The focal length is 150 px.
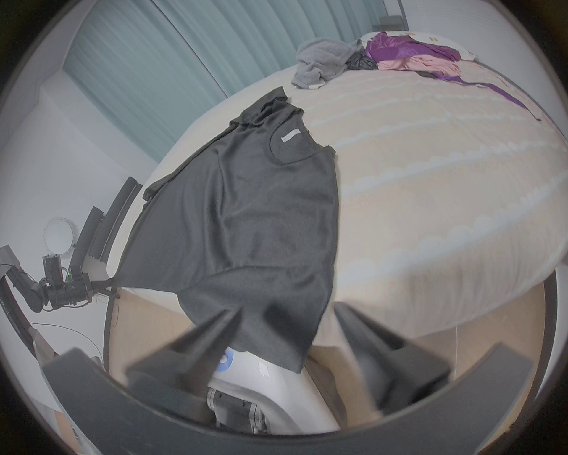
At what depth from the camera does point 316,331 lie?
10.0 centimetres

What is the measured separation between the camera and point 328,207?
13.5cm

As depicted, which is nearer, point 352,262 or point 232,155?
point 352,262

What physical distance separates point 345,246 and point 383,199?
0.176 feet

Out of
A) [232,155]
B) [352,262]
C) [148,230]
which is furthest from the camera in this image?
[148,230]

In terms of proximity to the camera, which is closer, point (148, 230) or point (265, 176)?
point (265, 176)

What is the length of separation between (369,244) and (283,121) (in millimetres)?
268

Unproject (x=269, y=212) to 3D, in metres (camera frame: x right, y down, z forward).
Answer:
(-0.014, -0.016, 0.162)

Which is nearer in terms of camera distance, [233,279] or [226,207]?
[233,279]

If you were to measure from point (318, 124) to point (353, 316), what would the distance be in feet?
0.83

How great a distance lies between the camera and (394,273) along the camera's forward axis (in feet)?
0.29

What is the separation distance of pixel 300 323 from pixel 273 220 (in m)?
0.10

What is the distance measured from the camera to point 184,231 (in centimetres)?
22.7

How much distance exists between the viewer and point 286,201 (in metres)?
0.16

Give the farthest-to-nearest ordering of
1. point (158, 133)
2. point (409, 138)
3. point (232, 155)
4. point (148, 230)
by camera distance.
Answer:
1. point (158, 133)
2. point (148, 230)
3. point (232, 155)
4. point (409, 138)

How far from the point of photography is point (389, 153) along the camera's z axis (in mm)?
134

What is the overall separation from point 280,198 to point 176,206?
0.859 feet

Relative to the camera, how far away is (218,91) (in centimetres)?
114.5

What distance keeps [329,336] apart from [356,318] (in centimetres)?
3.7

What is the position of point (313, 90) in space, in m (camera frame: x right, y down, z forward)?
(0.076, -0.343, 0.300)

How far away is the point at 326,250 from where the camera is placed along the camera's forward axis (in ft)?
0.39

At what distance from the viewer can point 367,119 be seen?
0.17 m

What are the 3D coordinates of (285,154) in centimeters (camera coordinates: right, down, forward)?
(0.3, -10.2, 20.2)
